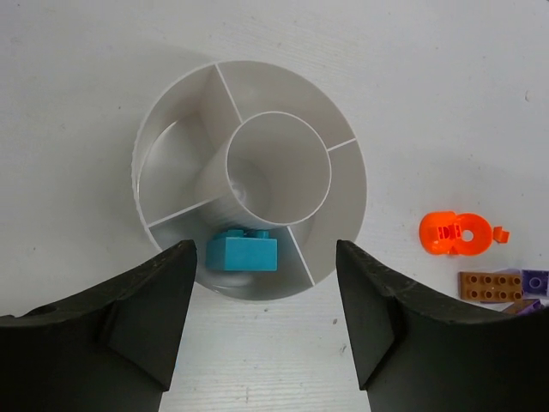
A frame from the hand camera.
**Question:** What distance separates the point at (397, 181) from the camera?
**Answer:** Approximately 364 millimeters

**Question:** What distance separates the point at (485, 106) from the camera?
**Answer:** Approximately 435 millimeters

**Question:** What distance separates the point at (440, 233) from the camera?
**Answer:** Approximately 357 millimeters

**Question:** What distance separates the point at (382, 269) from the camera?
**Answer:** Approximately 105 millimeters

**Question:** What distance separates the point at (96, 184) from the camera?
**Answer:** Approximately 252 millimeters

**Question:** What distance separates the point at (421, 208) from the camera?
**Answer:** Approximately 373 millimeters

